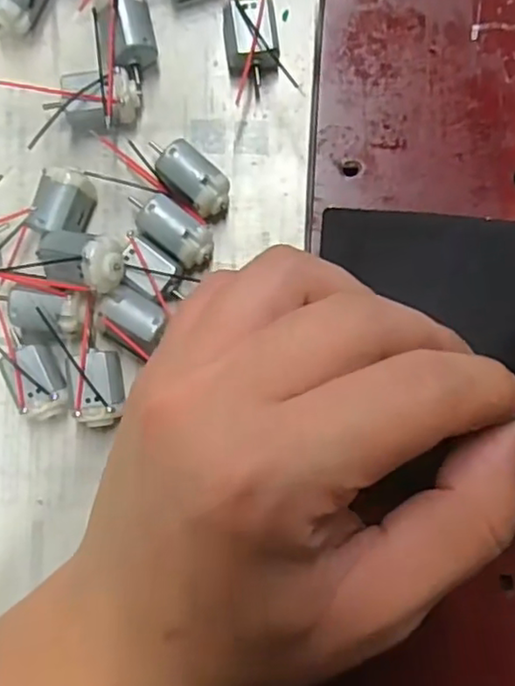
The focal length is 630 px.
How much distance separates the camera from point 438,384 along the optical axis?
130 millimetres

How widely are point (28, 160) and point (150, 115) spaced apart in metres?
0.051

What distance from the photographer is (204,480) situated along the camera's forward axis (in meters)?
0.120

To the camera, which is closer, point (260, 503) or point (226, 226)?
point (260, 503)

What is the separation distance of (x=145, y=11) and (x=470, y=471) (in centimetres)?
20.2

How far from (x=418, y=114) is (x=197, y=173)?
8.1 centimetres

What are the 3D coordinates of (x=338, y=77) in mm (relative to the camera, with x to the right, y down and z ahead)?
(29, -94, 224)

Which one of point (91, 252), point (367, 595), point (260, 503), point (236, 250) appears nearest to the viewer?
point (260, 503)

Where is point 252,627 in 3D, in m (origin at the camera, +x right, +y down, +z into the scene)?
(-0.001, 0.059, 0.128)

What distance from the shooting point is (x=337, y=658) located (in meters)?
0.141

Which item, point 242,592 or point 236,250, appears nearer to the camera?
point 242,592

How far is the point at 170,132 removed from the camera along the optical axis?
24.8cm

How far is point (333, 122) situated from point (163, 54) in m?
0.079

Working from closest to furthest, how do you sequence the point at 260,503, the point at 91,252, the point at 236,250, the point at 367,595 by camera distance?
the point at 260,503
the point at 367,595
the point at 91,252
the point at 236,250

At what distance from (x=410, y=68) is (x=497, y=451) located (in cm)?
14.5

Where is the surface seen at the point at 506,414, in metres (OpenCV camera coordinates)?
(0.057, 0.016, 0.144)

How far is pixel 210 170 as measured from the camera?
0.232 m

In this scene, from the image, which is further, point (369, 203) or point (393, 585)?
point (369, 203)

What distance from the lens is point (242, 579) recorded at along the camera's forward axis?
125mm

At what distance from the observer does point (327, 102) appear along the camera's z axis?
22.4cm

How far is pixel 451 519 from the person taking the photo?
0.470ft

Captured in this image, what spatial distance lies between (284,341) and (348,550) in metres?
0.051

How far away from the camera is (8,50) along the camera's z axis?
0.820ft
